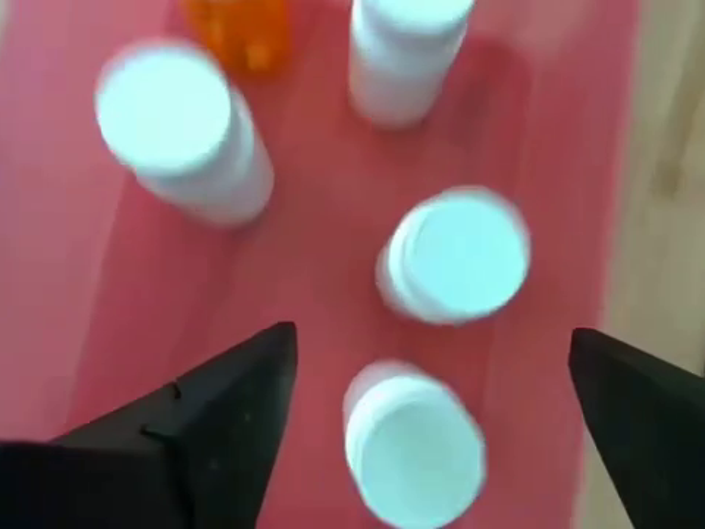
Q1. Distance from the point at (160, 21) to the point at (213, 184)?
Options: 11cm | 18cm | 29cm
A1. 11cm

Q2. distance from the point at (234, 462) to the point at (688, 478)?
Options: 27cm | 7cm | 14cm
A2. 7cm

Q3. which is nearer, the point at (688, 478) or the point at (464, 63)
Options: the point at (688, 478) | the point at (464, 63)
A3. the point at (688, 478)

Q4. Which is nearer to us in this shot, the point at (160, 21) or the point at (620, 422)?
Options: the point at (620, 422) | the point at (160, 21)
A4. the point at (620, 422)

